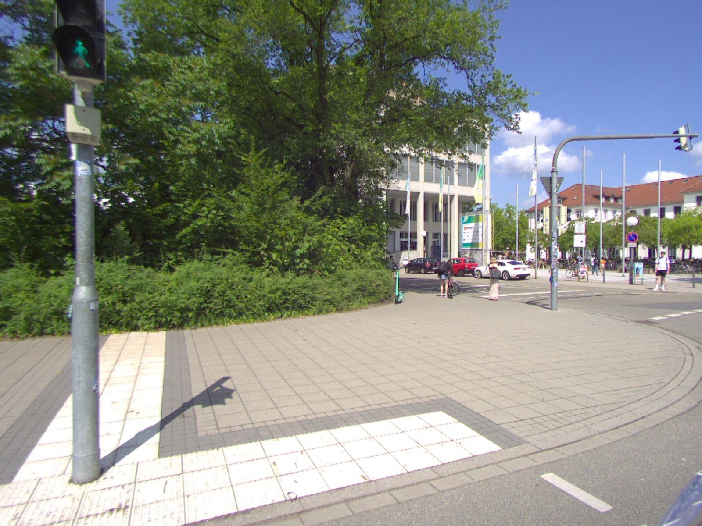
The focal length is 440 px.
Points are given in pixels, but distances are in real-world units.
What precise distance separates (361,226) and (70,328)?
10.5 metres

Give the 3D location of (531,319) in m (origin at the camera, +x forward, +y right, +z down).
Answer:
(10.50, 4.38, 1.32)

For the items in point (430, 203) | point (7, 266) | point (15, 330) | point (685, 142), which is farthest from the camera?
point (430, 203)

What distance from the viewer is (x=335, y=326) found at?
8.64m

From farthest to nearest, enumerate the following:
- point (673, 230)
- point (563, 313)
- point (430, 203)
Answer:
point (430, 203)
point (673, 230)
point (563, 313)

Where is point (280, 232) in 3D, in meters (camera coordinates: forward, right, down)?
(10.46, -1.68, -0.72)

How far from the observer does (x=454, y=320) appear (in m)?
9.89

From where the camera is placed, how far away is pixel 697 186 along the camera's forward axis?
67.6 metres

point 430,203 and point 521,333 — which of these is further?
point 430,203

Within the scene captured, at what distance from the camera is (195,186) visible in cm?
1272

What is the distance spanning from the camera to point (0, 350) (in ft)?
21.0

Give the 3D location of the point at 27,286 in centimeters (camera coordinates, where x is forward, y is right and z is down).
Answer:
(771, -562, 40)

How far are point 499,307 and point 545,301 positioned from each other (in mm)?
3783

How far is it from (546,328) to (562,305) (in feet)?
19.8

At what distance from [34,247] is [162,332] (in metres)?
3.57

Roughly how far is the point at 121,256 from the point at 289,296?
344 centimetres

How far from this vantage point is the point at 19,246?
28.4ft

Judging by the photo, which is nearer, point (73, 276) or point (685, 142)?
point (73, 276)

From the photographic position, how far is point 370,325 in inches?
348

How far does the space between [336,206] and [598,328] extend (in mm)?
9542

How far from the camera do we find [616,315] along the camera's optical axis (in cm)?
1181

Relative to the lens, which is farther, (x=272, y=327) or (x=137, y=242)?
(x=137, y=242)

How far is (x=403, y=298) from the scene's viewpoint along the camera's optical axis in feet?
50.9
